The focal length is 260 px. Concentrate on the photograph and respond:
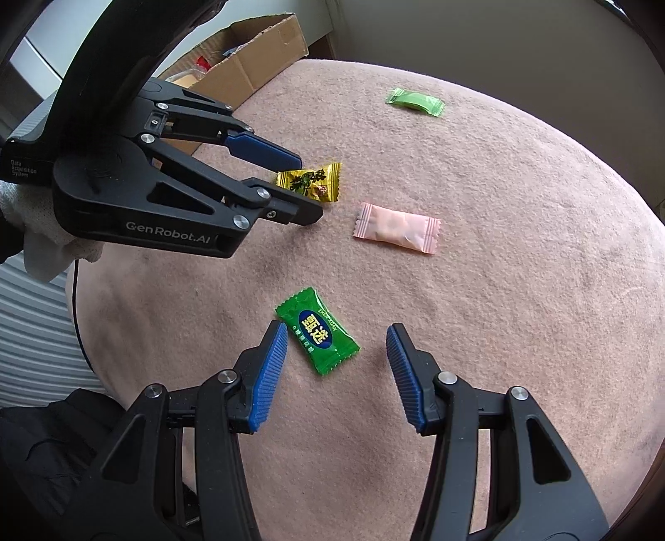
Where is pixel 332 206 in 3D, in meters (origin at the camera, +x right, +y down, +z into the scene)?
(-0.001, -0.036, 0.163)

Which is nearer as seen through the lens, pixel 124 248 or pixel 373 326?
pixel 373 326

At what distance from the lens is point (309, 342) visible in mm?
131

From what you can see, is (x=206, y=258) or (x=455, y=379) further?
(x=206, y=258)

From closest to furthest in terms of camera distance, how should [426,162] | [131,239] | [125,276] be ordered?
[131,239], [426,162], [125,276]

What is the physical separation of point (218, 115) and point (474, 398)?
0.622 ft

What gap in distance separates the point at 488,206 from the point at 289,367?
6.12 inches

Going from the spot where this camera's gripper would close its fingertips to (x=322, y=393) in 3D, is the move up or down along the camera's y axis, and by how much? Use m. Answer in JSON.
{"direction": "down", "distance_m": 0.034}

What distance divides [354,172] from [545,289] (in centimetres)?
14.8

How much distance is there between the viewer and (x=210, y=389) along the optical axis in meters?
0.067

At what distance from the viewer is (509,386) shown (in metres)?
0.105

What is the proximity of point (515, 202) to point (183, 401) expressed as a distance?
0.203m

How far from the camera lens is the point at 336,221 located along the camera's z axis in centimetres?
15.9

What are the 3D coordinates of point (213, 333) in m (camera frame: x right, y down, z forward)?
(-0.078, 0.046, 0.150)

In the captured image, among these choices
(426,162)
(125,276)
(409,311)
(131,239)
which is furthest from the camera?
(125,276)

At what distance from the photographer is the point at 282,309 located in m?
0.143

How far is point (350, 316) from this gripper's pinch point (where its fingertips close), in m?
0.014

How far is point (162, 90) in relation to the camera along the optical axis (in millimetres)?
102

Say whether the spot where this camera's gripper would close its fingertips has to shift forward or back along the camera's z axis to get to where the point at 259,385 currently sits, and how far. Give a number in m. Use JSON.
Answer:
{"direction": "back", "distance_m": 0.055}

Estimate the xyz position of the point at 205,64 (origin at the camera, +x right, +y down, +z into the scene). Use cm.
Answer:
(-17.1, -26.4, 23.3)

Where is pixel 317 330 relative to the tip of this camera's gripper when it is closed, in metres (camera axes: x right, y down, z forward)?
(-0.010, -0.001, 0.004)

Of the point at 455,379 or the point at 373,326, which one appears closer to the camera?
the point at 455,379

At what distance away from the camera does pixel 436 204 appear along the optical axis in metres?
0.148

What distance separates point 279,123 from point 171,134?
11.2 cm

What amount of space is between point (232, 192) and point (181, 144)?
17.5cm

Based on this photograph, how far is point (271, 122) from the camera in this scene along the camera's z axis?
0.206m

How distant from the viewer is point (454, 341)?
0.399ft
